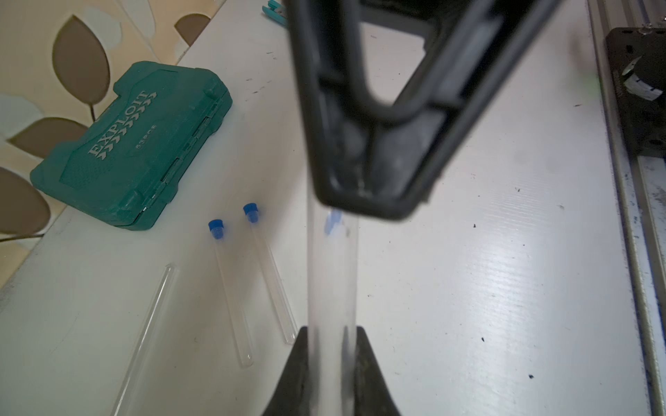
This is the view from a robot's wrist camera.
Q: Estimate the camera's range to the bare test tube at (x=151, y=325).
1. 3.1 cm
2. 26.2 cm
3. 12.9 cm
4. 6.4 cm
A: 2. 26.2 cm
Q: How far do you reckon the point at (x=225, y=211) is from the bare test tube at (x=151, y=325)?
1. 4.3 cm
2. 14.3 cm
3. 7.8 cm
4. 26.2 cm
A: 2. 14.3 cm
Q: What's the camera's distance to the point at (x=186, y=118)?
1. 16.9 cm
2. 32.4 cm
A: 2. 32.4 cm
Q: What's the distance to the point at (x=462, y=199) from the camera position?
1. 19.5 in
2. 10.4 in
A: 2. 10.4 in
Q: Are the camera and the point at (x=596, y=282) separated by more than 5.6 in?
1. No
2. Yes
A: 2. Yes
